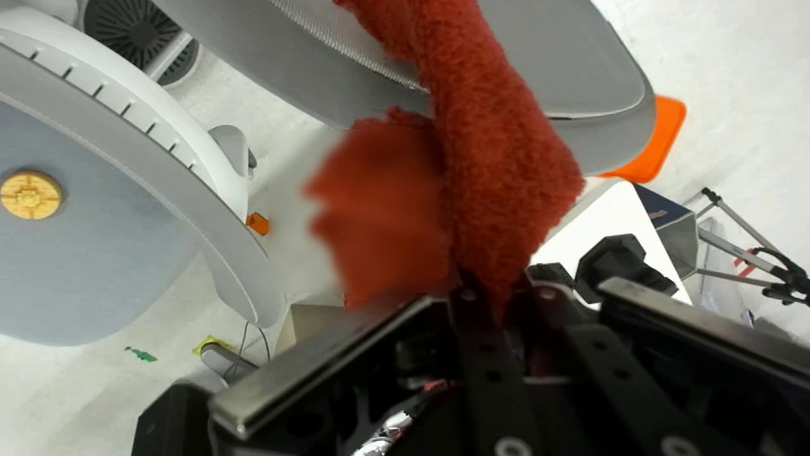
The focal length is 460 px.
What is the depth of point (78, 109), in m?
0.298
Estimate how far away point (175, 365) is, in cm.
143.9
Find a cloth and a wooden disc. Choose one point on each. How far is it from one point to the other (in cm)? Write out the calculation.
Cloth: at (487, 145), depth ≈ 14.6 cm
Wooden disc: at (30, 195), depth ≈ 69.3 cm
Offset across the image ≈ 58.5 cm
Depth offset = 69.3 - 14.6 = 54.7 cm
Total distance = sqrt(offset across the image^2 + depth offset^2) = sqrt(58.5^2 + 54.7^2) = 80.1 cm
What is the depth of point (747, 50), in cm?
147.1
